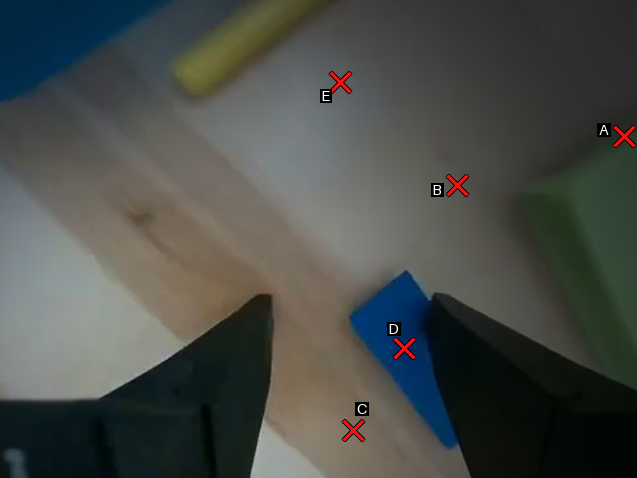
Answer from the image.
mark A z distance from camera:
11.7 cm.
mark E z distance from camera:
10.1 cm.
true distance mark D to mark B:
4.3 cm.
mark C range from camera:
10.3 cm.
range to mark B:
11.2 cm.
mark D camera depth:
10.6 cm.
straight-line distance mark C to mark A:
10.4 cm.
